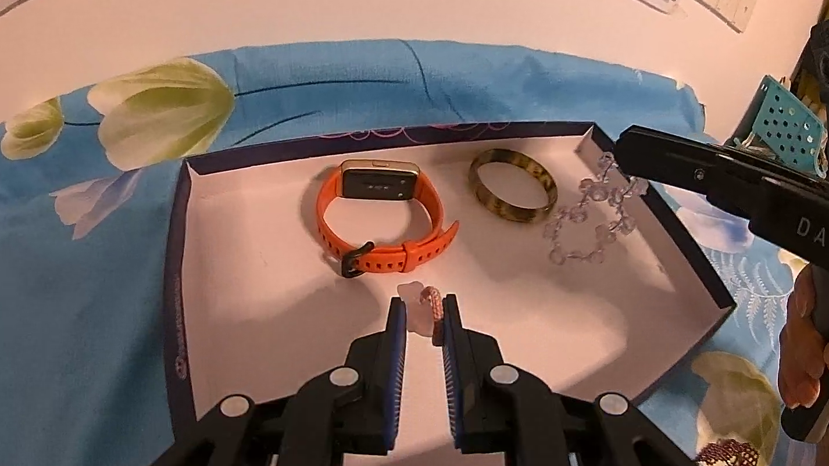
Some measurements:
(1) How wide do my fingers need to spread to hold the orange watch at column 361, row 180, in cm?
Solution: 6.6 centimetres
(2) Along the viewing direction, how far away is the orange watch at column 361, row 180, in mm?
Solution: 192 millimetres
